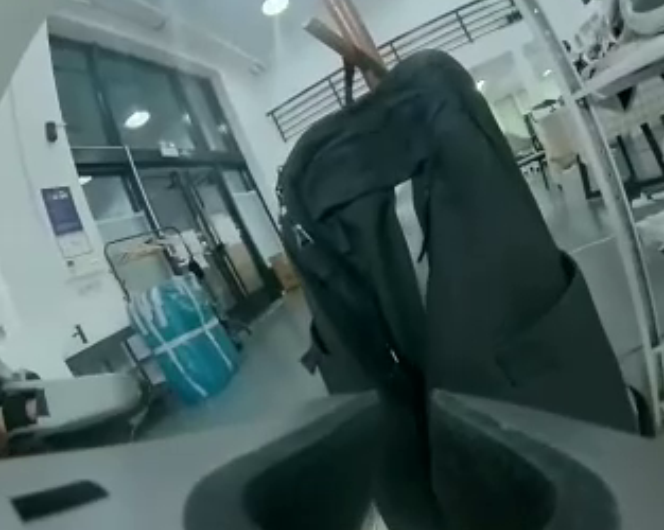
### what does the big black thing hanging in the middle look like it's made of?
some kind of fabric

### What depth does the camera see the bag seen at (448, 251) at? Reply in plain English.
The camera is separated from the bag seen at (448, 251) by 21.7 centimeters.

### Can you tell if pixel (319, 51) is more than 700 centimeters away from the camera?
nope

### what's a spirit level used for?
it's used to check whether a surface is perfectly horizontal or vertical.

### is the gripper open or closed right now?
it's mostly closed, with just a small gap between the fingertips.

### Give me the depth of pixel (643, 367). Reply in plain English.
The depth of pixel (643, 367) is 65.5 centimeters.

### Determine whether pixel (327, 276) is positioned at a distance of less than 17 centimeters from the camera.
nope

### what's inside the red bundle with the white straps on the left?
the bundle with white straps is actually teal blue, not red, and you can't see what's inside.

